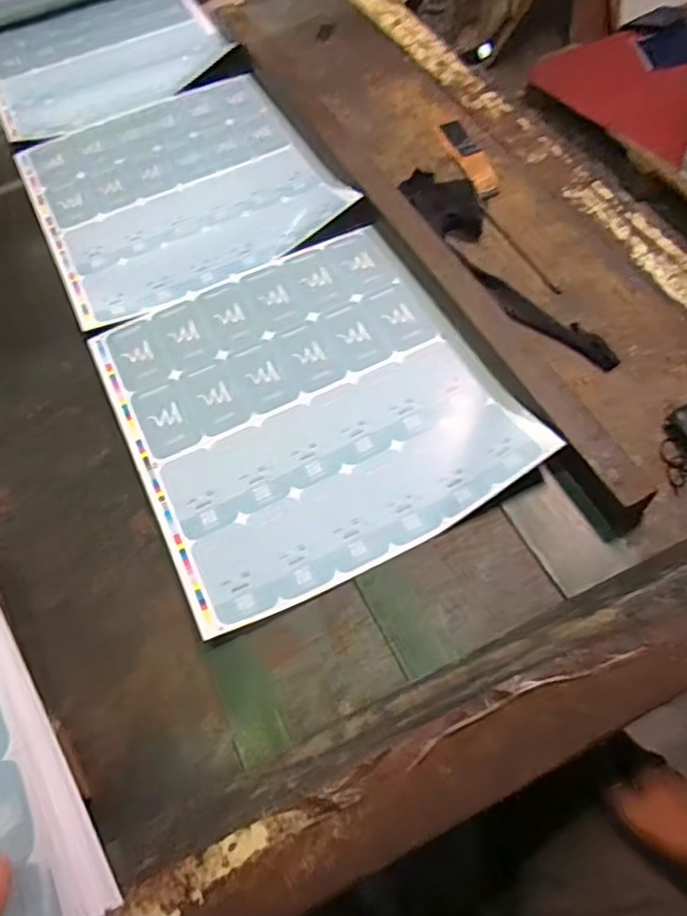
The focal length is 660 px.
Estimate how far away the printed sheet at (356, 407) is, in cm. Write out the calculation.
Opposite edges: (186, 600), (564, 443)
True size ≈ 41.8 cm
Apparent size = √((564 − 186)² + (600 − 443)²) = 409 px
Depth = focal length × true size ÷ apparent size = 660 × 41.8 ÷ 409 = 67.5 cm
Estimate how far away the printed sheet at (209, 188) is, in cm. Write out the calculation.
Opposite edges: (72, 308), (362, 194)
True size ≈ 40.9 cm
Apparent size = √((362 − 72)² + (308 − 194)²) = 312 px
Depth = focal length × true size ÷ apparent size = 660 × 40.9 ÷ 312 = 86.5 cm
